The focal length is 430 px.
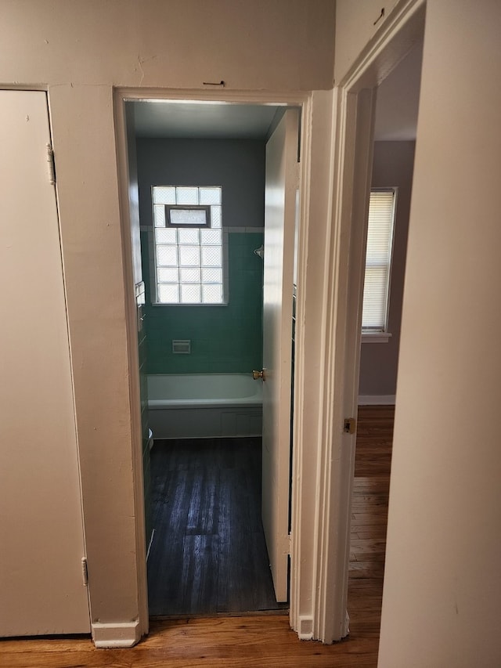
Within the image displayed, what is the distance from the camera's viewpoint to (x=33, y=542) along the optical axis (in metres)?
1.77

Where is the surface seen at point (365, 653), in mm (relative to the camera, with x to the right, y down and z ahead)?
(482, 1342, 1786)

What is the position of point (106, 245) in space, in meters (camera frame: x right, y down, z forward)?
(-0.52, -0.32, 1.54)

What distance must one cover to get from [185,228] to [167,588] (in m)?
3.10

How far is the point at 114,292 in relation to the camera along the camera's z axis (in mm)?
1576

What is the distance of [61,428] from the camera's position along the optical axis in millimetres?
1685

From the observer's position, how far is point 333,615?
5.93 ft

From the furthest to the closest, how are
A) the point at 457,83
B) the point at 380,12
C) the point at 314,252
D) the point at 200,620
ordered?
the point at 200,620
the point at 314,252
the point at 380,12
the point at 457,83

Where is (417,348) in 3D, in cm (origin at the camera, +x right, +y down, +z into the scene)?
(32, 3, 82)

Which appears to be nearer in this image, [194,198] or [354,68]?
[354,68]

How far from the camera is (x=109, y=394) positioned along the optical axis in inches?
64.8

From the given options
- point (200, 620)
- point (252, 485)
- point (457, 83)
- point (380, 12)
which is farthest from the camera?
point (252, 485)

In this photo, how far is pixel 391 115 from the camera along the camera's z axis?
3.32 m

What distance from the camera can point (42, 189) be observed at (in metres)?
1.50

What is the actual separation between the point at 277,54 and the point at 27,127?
2.92 feet

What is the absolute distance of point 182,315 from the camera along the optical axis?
4242 mm

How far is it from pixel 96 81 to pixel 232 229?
277 centimetres

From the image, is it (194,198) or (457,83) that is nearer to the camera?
(457,83)

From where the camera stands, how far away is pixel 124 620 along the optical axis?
5.99 ft

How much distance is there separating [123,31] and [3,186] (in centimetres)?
66

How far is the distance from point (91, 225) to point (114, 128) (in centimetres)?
34

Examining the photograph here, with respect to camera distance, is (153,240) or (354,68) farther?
(153,240)

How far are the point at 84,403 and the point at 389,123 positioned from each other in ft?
10.9
